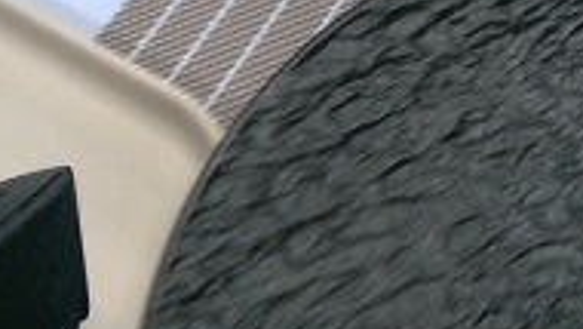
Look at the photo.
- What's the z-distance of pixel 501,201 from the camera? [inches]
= 5.4
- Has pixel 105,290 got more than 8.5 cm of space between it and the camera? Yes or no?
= Yes
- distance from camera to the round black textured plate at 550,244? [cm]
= 13.4
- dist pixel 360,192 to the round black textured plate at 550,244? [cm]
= 4.1
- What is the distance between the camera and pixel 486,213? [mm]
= 136
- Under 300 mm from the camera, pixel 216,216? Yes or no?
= Yes
